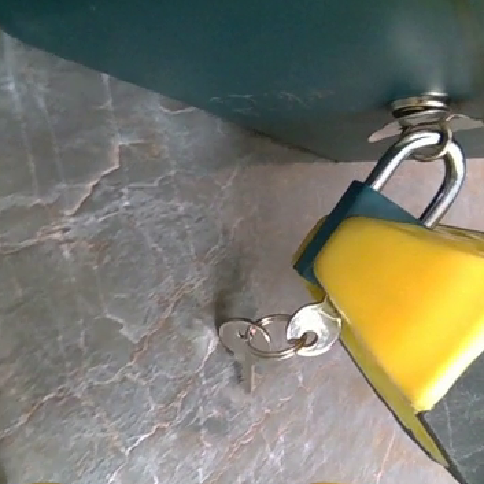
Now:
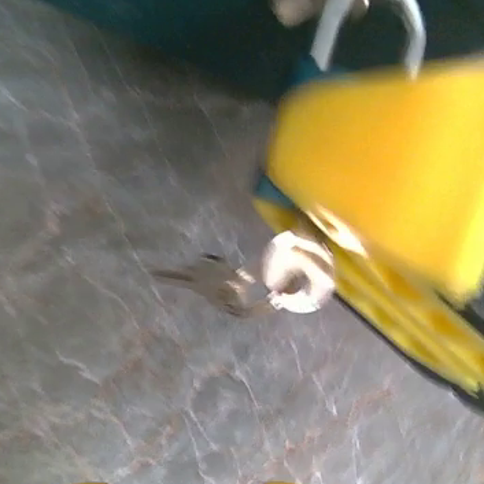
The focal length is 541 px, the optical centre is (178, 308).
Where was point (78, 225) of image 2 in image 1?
[138, 165]
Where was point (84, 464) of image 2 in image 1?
[112, 429]
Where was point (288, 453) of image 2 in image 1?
[265, 417]
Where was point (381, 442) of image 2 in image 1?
[325, 409]
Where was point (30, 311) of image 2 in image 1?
[86, 259]
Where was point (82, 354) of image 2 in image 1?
[125, 311]
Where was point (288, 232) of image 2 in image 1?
moved
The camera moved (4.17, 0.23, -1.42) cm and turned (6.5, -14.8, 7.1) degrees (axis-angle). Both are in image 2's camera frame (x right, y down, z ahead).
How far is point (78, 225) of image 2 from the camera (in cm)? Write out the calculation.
Match in image 1: (138, 165)
Lens distortion: small
Corrected for the turn = (138, 165) rotated by (-6.5, 14.8, -7.1) degrees = (265, 225)
Parallax in x = 265 - 78 = 187 px
Pixels from centre = 265 - 178 = 87 px
Depth = (focal length * move right - pixels from centre * move ahead) / parallax = (541 * 4.17 - 87 * (-1.42)) / 187 = (2255.97 - (-123.54)) / 187 = 2379.51 / 187 = 12.7 cm
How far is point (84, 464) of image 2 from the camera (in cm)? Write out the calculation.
Match in image 1: (112, 429)
Lens distortion: small
Corrected for the turn = (112, 429) rotated by (-6.5, 14.8, -7.1) degrees = (273, 495)
Parallax in x = 273 - 84 = 189 px
Pixels from centre = 273 - 178 = 95 px
Depth = (focal length * move right - pixels from centre * move ahead) / parallax = (541 * 4.17 - 95 * (-1.42)) / 189 = (2255.97 - (-134.9)) / 189 = 2390.87 / 189 = 12.7 cm
